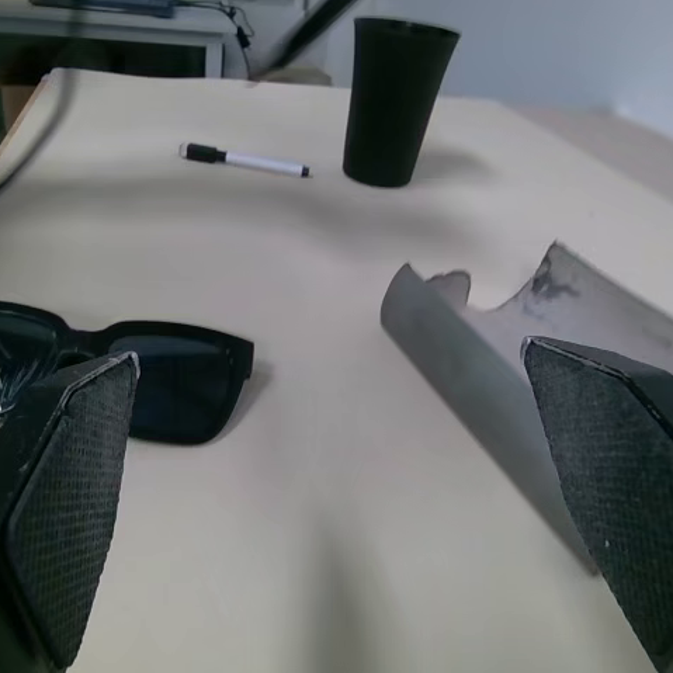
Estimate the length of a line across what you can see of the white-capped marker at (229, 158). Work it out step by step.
True span ≈ 11.3 cm
Edge pixels: (180, 150), (310, 171)
Apparent span = √((310 − 180)² + (171 − 150)²) = 132 px
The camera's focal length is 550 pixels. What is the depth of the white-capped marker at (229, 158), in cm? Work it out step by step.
Distance = focal length × true span ÷ apparent span = 550 × 11.3 ÷ 132 = 47.1 cm
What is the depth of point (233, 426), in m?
0.227
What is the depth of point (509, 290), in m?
0.340
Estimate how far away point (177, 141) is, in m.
0.499
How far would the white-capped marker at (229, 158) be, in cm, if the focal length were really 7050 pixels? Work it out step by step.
Distance = focal length × true span ÷ apparent span = 7050 × 11.3 ÷ 132 = 603.5 cm
